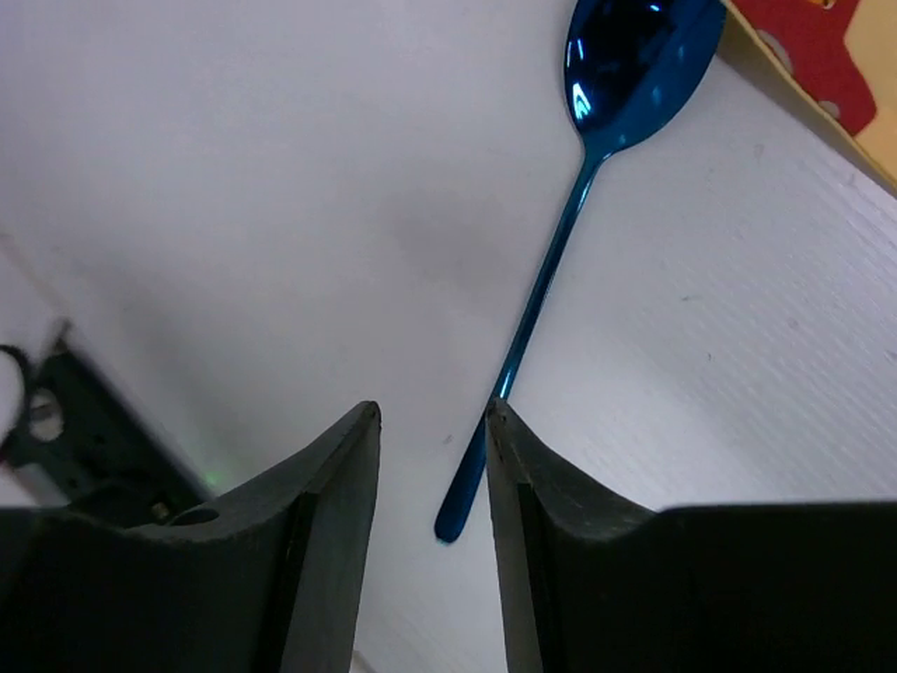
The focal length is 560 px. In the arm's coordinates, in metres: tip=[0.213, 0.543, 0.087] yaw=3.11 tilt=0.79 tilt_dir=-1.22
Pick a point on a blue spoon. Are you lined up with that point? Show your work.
Blue spoon: at (637, 56)
Spot straight below the gripper: (488, 373)
Error right in the picture ≈ 0.048 m
Error up in the picture ≈ 0.094 m
Picture right, in the arm's axes = (cos(yaw), sin(yaw)) = (cos(3.11), sin(3.11)) = (-1.000, 0.032)
Picture up, in the arm's axes = (-sin(yaw), cos(yaw)) = (-0.032, -1.000)
Move = error right × picture right + error up × picture up = 0.048 × (-1.000, 0.032) + 0.094 × (-0.032, -1.000) = (-0.051, -0.092) m
Goal = tip + move = (0.213, 0.543) + (-0.051, -0.092) = (0.162, 0.451) m
Distance to move = √((-0.051)² + (-0.092)²) = 0.105 m
Lined up (within 0.02 m)? 0.105 ≥ 0.02, so no
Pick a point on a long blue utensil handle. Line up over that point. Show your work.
Long blue utensil handle: at (453, 515)
Spot straight below the gripper: (488, 373)
Error right in the picture ≈ -0.015 m
Error up in the picture ≈ -0.059 m
Picture right, in the arm's axes = (cos(yaw), sin(yaw)) = (cos(3.11), sin(3.11)) = (-1.000, 0.032)
Picture up, in the arm's axes = (-sin(yaw), cos(yaw)) = (-0.032, -1.000)
Move = error right × picture right + error up × picture up = -0.015 × (-1.000, 0.032) + (-0.059) × (-0.032, -1.000) = (0.017, 0.059) m
Goal = tip + move = (0.213, 0.543) + (0.017, 0.059) = (0.230, 0.602) m
Distance to move = √(0.017² + 0.059²) = 0.061 m
Lined up before moving (within 0.02 m)? 0.061 ≥ 0.02, so no
